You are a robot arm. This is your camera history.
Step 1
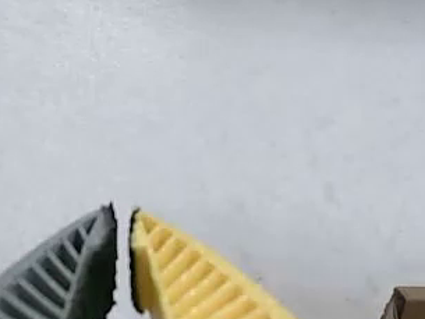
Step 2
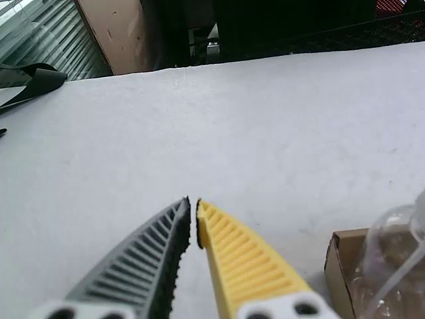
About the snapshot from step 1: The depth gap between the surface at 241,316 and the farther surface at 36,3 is 0.287 m.
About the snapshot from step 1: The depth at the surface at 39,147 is 0.306 m.
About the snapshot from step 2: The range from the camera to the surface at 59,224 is 0.290 m.
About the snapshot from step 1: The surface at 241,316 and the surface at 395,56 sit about 0.258 m from each other.
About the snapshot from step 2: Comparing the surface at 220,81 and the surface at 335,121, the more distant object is the surface at 220,81.
